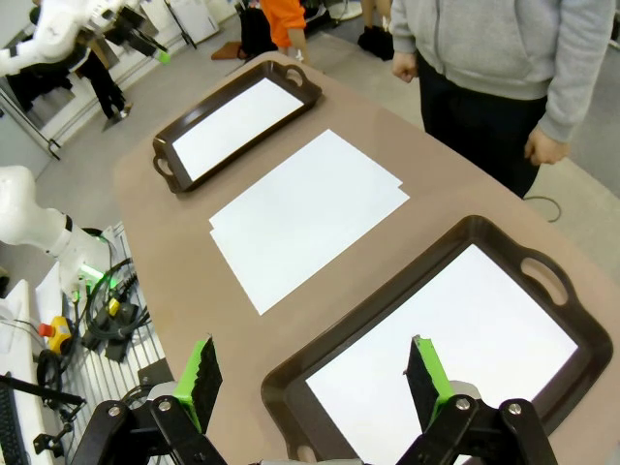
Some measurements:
Does pixel <108, 181> appear closer to the camera than pixel <76, 104> in this picture? (yes/no)
Answer: Yes.
Check whether the distance from the camera to pixel <435, 329> is below 56 cm. (yes/no)
Answer: Yes.
Estimate the true distance between pixel <272, 362> and pixel <525, 302>. Use centimetres.
Answer: 35.6 cm or so.
